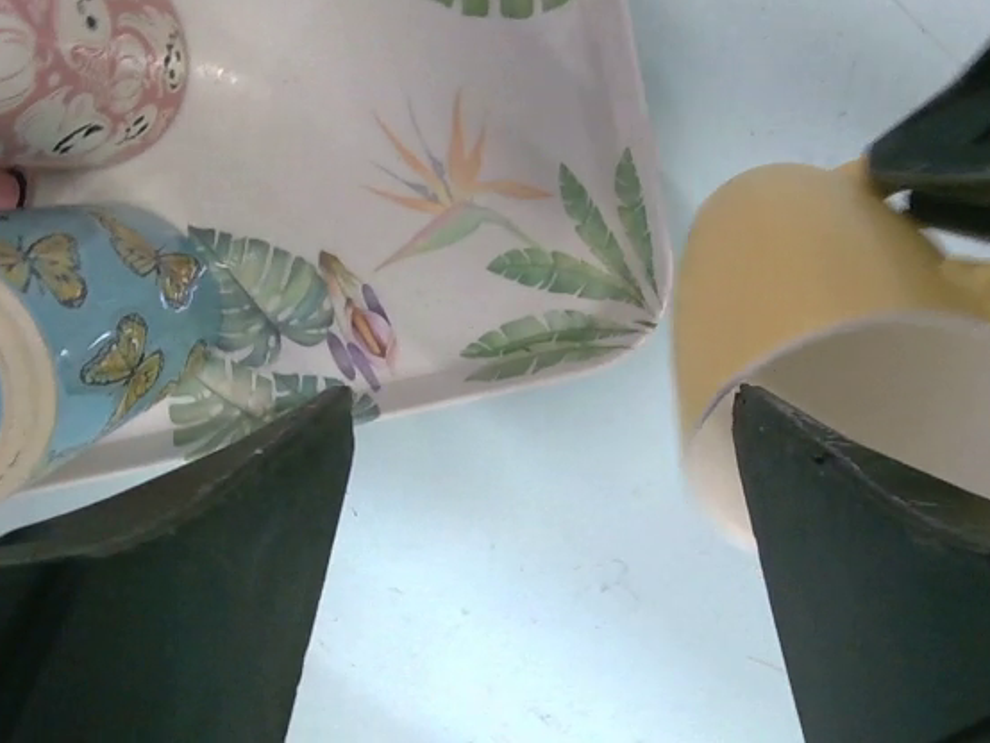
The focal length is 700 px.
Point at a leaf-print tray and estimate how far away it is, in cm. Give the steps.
Location: (408, 152)
Edges: (38, 192), (644, 111)
Apparent size = sqrt((644 - 38)**2 + (192 - 111)**2) = 611 px
True size ~ 25.0 cm
Depth = focal length * true size / apparent size = 700 * 25.0 / 611 = 28.6 cm
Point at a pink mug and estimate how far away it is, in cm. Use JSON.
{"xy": [77, 38], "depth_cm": 20.8}
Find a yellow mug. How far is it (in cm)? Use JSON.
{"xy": [817, 297], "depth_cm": 15.4}
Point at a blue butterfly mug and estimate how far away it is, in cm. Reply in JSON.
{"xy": [93, 297], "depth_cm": 21.3}
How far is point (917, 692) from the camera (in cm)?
7.6
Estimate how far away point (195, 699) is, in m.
0.084
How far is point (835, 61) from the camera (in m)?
0.295
